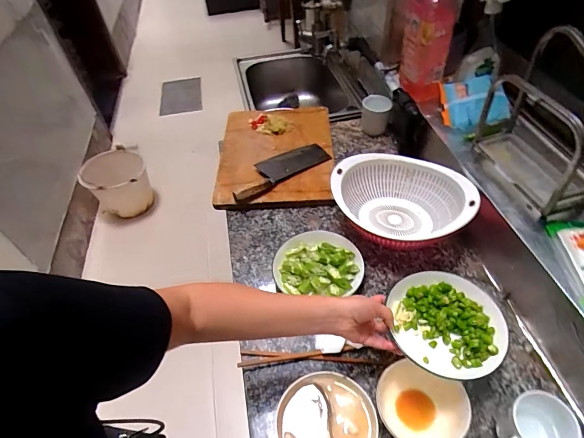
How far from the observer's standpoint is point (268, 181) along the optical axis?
32.85 inches

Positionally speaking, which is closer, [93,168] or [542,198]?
[542,198]

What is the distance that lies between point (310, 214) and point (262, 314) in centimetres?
40.0

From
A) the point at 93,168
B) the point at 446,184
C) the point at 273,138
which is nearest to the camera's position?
the point at 446,184

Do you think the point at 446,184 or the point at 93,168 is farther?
the point at 93,168

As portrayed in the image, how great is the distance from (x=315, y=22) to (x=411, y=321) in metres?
1.084

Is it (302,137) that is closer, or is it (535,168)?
(535,168)

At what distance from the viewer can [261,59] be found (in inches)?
53.72

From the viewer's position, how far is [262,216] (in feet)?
2.675

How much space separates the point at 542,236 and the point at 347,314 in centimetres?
37.2

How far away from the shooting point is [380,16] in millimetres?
1133

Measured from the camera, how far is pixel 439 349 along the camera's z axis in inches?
19.75

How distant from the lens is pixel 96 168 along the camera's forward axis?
5.509 ft

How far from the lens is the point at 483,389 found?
20.95 inches

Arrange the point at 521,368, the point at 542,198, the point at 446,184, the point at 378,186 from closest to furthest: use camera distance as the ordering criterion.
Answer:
the point at 521,368 < the point at 542,198 < the point at 446,184 < the point at 378,186

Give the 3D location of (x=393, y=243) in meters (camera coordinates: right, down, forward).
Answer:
(0.191, 0.048, 0.655)

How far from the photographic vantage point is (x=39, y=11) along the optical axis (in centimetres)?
186.5

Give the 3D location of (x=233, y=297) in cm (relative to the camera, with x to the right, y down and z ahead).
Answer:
(-7.2, 9.9, 42.9)

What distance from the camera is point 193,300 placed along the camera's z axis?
1.348 feet

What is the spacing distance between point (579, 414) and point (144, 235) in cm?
185.0

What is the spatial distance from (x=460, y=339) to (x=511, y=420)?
11.6cm

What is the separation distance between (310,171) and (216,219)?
3.833 ft

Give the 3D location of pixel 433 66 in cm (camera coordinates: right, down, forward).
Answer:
(31.7, -33.7, 81.3)
